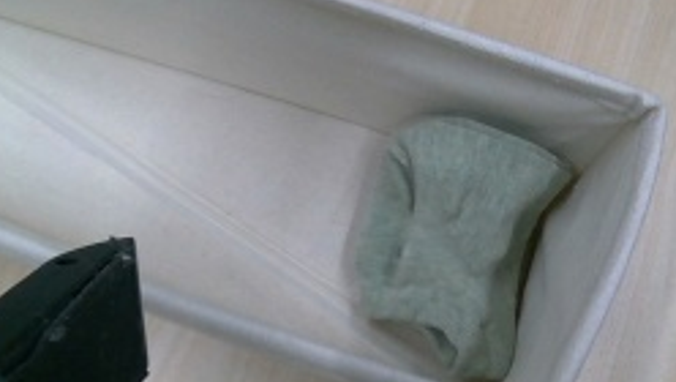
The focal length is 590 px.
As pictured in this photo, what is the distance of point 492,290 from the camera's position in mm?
206

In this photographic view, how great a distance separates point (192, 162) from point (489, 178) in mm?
140

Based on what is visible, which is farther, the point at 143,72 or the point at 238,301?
the point at 143,72

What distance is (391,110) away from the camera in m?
0.24

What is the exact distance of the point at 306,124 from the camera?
0.900 feet

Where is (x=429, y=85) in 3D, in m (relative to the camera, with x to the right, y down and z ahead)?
(0.032, -0.036, 0.205)

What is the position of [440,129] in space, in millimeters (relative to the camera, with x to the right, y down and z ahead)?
(35, -21, 202)

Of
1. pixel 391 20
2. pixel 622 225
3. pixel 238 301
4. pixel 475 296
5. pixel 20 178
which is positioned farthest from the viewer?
pixel 20 178

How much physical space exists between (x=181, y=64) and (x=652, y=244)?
225 millimetres

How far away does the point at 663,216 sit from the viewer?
252 millimetres

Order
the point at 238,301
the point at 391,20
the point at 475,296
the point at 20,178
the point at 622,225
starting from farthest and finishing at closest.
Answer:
1. the point at 20,178
2. the point at 238,301
3. the point at 475,296
4. the point at 391,20
5. the point at 622,225

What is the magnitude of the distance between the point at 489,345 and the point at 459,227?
0.04 metres

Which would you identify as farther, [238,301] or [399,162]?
[238,301]

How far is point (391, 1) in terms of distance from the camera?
300 mm

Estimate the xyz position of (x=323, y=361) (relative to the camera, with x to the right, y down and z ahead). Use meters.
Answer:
(-0.004, 0.044, 0.150)

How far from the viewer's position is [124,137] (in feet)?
0.92

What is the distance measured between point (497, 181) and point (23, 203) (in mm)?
210

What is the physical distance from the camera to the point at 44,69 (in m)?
0.29

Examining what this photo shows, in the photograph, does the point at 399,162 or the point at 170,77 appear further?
the point at 170,77

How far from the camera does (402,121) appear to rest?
0.24 meters

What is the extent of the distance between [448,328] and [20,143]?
213mm

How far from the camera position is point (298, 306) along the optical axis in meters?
0.25

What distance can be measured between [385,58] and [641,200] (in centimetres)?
9.3
